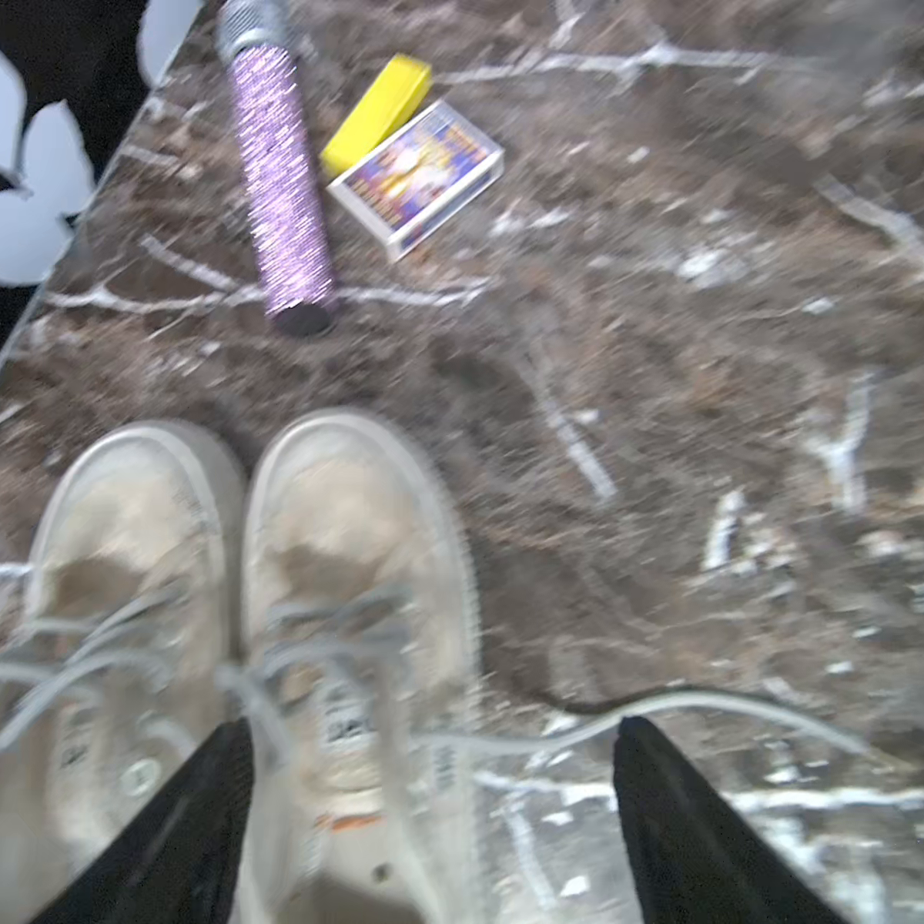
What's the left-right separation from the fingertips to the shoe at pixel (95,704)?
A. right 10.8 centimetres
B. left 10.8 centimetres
B.
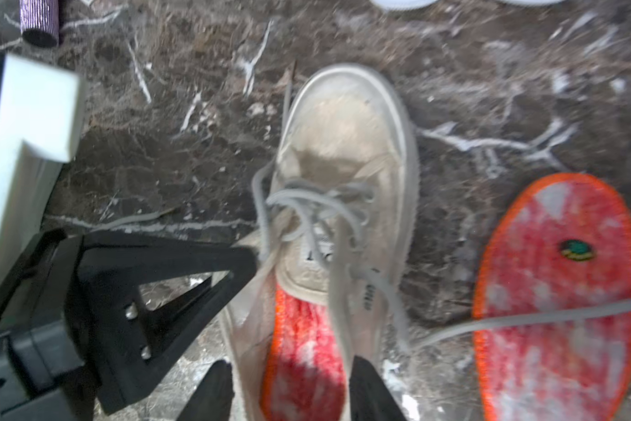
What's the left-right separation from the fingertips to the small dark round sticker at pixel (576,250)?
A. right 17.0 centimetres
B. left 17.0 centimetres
A.
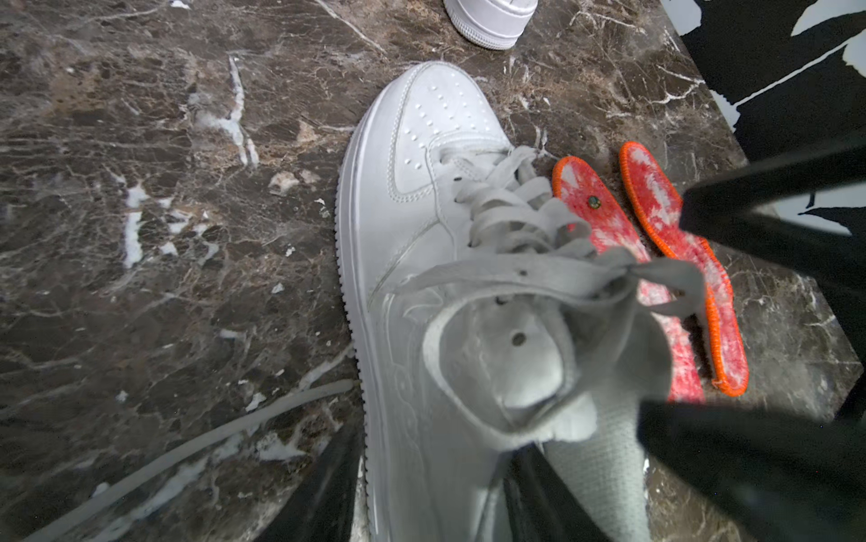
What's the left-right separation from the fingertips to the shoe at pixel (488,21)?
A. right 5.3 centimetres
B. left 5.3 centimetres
A.
